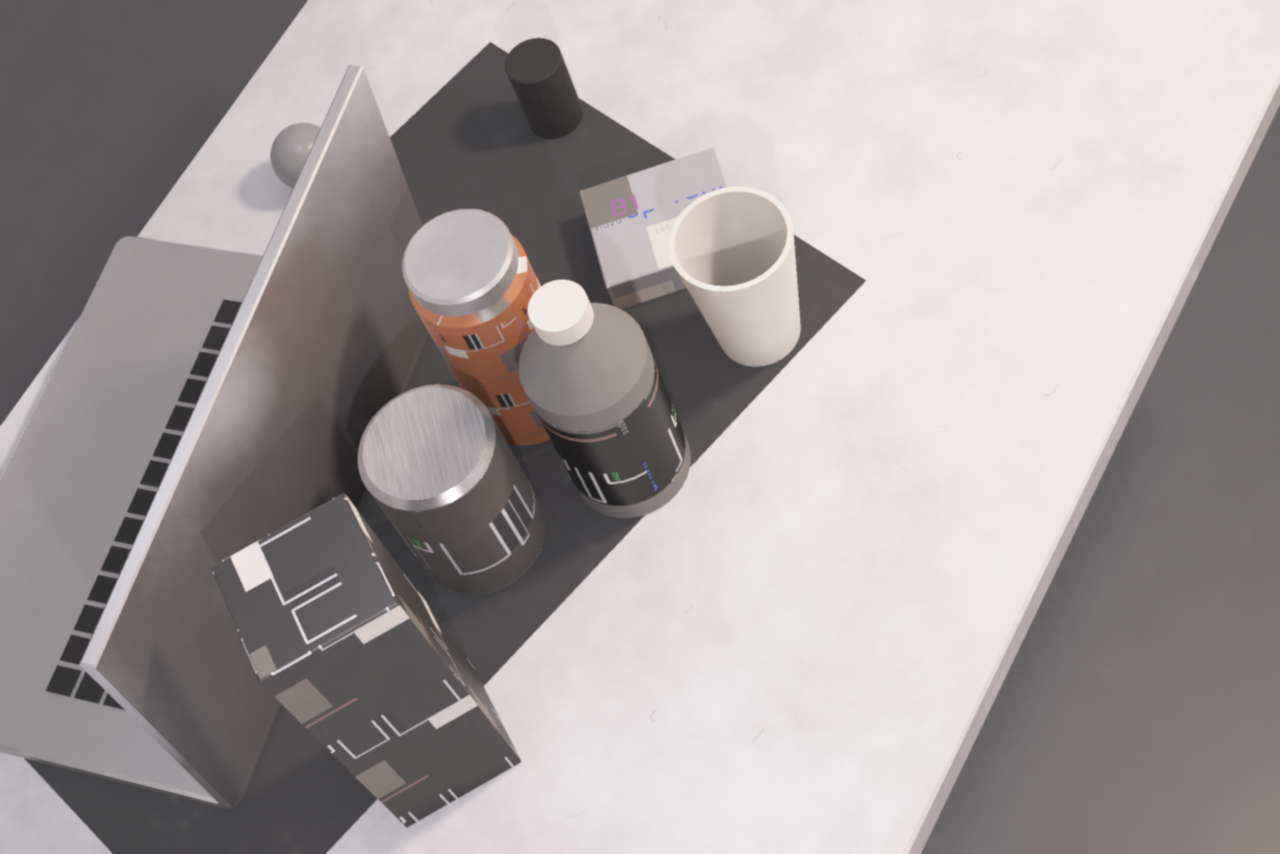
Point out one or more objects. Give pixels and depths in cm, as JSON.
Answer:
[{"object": "laptop", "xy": [221, 479], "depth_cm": 94.6}, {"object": "can", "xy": [453, 488], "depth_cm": 99.3}]

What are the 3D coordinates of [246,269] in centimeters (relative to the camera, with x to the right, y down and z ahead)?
(-24.4, -9.8, 122.0)

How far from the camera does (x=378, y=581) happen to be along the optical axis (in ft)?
2.84

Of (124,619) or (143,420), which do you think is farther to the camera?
(143,420)

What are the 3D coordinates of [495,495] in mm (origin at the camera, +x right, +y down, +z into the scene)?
(-75, 35, 1017)

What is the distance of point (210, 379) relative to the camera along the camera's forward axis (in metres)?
0.93

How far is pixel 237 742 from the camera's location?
1.03 m

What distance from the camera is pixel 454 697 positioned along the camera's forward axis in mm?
945

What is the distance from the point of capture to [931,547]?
1040mm

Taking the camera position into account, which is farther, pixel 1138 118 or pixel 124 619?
pixel 1138 118

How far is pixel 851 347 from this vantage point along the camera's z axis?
1.11 m

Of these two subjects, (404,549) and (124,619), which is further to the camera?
(404,549)

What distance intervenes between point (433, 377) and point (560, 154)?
0.17m

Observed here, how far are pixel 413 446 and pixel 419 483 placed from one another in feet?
0.07

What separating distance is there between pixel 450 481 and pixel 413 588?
6.0cm

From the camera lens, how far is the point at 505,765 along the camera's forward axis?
102.4 centimetres

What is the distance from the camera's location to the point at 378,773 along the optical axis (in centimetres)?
96.7

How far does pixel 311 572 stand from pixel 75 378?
0.40m
